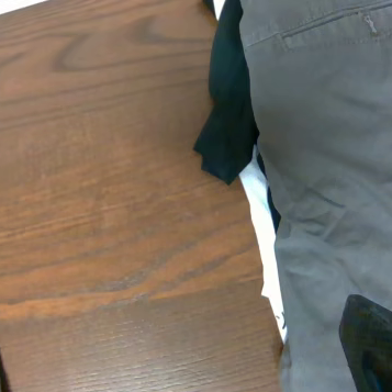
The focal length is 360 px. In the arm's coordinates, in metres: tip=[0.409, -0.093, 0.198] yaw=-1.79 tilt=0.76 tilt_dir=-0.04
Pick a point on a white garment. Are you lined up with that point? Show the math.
White garment: at (261, 209)
Going straight down, the gripper lands at: (204, 317)
Error right in the image ~ 0.049 m
Error up in the image ~ 0.085 m
Image right, in the arm's axes = (cos(yaw), sin(yaw)) = (cos(-1.79), sin(-1.79)) = (-0.217, -0.976)
Image up, in the arm's axes = (-sin(yaw), cos(yaw)) = (0.976, -0.217)
Move = error right * image right + error up * image up = 0.049 * (-0.217, -0.976) + 0.085 * (0.976, -0.217) = (0.072, -0.066) m
Target = tip + move = (0.409, -0.093) + (0.072, -0.066) = (0.481, -0.159) m
Length of the move = sqrt(0.072**2 + (-0.066)**2) = 0.098 m
Lined up (within 0.02 m)? 0.098 >= 0.02, so no
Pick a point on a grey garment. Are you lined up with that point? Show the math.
Grey garment: at (386, 165)
Going straight down, the gripper lands at: (204, 317)
Error right in the image ~ 0.137 m
Error up in the image ~ 0.107 m
Image right, in the arm's axes = (cos(yaw), sin(yaw)) = (cos(-1.79), sin(-1.79)) = (-0.217, -0.976)
Image up, in the arm's axes = (-sin(yaw), cos(yaw)) = (0.976, -0.217)
Move = error right * image right + error up * image up = 0.137 * (-0.217, -0.976) + 0.107 * (0.976, -0.217) = (0.075, -0.157) m
Target = tip + move = (0.409, -0.093) + (0.075, -0.157) = (0.484, -0.250) m
Length of the move = sqrt(0.075**2 + (-0.157)**2) = 0.174 m
Lined up (within 0.02 m)? 0.174 >= 0.02, so no
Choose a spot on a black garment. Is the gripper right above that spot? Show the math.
Black garment: at (226, 110)
Going straight down, the gripper lands at: (204, 317)
Error right in the image ~ 0.025 m
Error up in the image ~ 0.174 m
Image right, in the arm's axes = (cos(yaw), sin(yaw)) = (cos(-1.79), sin(-1.79)) = (-0.217, -0.976)
Image up, in the arm's axes = (-sin(yaw), cos(yaw)) = (0.976, -0.217)
Move = error right * image right + error up * image up = 0.025 * (-0.217, -0.976) + 0.174 * (0.976, -0.217) = (0.164, -0.062) m
Target = tip + move = (0.409, -0.093) + (0.164, -0.062) = (0.573, -0.155) m
Length of the move = sqrt(0.164**2 + (-0.062)**2) = 0.175 m
Lined up (within 0.02 m)? 0.175 >= 0.02, so no
